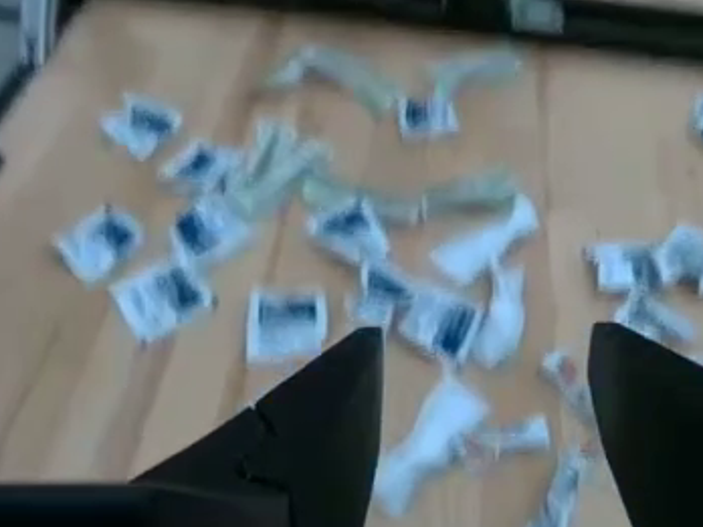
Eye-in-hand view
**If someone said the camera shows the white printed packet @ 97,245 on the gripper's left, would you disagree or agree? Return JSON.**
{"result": "agree"}

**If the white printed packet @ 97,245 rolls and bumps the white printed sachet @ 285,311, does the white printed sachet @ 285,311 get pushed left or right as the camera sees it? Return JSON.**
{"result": "right"}

